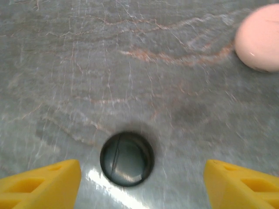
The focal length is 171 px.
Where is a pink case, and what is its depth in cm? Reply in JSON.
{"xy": [259, 39], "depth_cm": 12.4}
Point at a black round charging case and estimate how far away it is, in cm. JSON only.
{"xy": [127, 159], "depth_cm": 14.3}
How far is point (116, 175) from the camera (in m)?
0.144
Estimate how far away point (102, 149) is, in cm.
15.2
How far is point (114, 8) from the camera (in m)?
0.179
